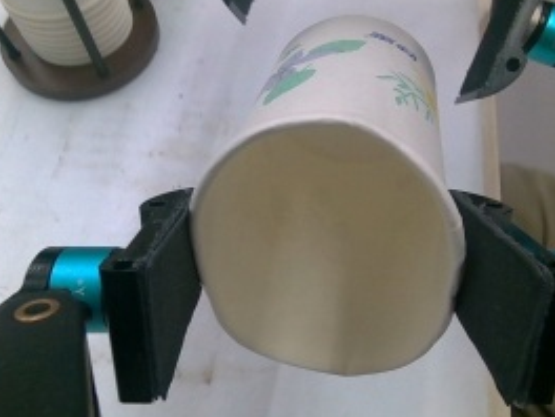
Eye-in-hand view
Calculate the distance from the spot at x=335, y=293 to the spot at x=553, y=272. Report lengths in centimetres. approximately 4.2 cm
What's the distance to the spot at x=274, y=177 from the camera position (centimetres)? approximately 9.0 cm
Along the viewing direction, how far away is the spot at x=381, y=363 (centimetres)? approximately 9.6 cm
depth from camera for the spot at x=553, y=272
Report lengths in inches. approximately 2.7 in
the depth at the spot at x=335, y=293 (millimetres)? approximately 97 mm
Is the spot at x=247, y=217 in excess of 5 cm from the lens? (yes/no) yes
